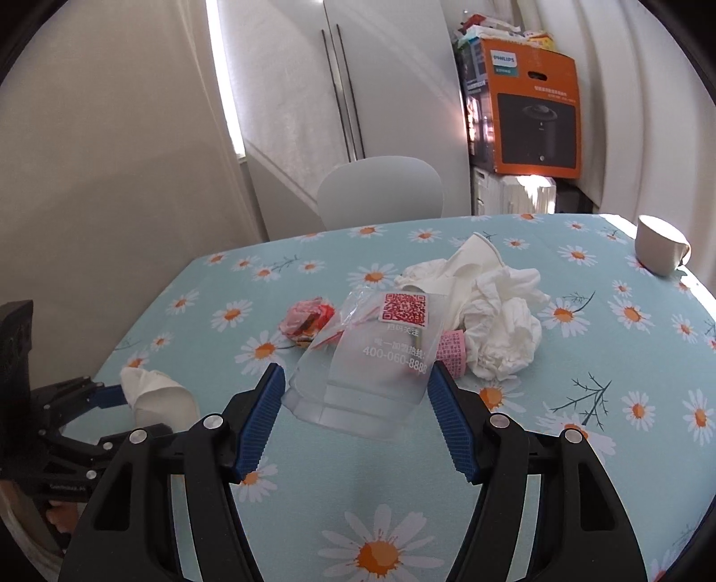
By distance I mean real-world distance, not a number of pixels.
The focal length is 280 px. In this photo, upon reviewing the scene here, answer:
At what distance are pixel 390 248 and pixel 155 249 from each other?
1.428 feet

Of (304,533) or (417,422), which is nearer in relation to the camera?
(304,533)

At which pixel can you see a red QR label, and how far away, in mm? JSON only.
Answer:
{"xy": [404, 310], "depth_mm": 116}

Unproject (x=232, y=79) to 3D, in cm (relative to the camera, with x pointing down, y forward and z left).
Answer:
(-98.1, 85.4, 53.5)

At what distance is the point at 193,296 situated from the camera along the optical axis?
0.392 m

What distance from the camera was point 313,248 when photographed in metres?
0.442

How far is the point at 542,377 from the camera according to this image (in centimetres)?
17.3

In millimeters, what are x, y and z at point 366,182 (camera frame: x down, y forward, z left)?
(-357, 797, -47)

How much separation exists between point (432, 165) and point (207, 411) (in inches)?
46.80

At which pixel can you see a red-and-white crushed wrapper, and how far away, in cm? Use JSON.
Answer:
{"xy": [307, 320], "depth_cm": 23.2}

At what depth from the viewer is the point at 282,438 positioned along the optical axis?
17.9 cm

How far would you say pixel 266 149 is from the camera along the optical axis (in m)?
1.059

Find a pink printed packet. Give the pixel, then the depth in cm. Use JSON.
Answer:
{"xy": [452, 354], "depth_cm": 17.8}

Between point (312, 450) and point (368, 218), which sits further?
point (368, 218)

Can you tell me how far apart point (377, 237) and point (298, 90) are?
93.9cm

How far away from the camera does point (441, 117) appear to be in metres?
0.929

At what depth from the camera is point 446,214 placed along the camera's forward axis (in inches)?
46.79

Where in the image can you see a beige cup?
(660, 246)

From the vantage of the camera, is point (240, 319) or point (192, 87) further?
point (192, 87)

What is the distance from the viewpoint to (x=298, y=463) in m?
0.161

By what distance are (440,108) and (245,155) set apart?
88.4 cm
